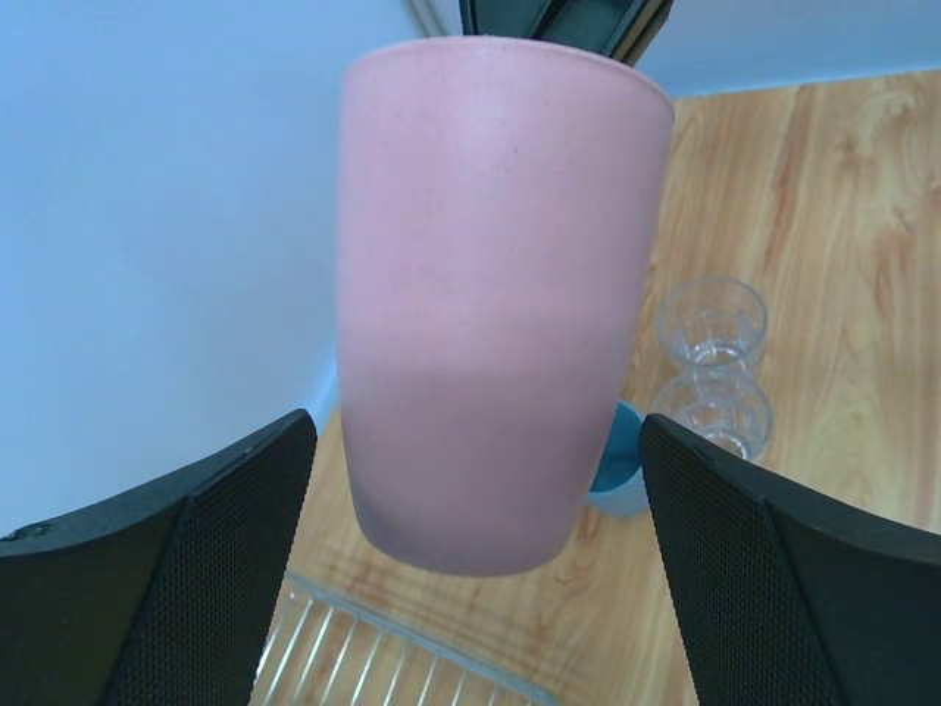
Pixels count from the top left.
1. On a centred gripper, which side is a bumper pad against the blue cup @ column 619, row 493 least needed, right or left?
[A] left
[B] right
[A]
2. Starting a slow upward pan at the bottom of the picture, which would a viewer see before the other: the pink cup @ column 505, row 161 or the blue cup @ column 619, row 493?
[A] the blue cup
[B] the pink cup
[A]
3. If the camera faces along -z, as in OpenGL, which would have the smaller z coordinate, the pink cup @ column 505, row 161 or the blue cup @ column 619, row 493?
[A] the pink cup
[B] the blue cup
[B]
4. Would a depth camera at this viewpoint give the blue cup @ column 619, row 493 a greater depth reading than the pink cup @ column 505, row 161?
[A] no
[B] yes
[B]
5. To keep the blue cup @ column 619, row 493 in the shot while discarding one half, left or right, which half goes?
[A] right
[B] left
[B]
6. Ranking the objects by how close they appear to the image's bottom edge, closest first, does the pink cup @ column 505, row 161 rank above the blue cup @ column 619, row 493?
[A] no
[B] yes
[A]
